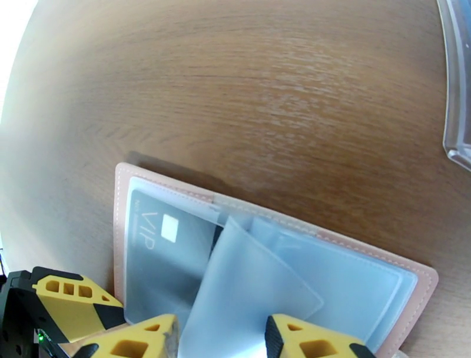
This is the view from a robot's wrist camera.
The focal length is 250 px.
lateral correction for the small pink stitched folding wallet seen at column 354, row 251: right by 45 mm
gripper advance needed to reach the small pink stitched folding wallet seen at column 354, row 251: 8 mm
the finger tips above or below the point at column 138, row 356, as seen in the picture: above
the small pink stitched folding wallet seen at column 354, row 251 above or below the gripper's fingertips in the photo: above
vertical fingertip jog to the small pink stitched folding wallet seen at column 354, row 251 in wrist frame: up by 27 mm
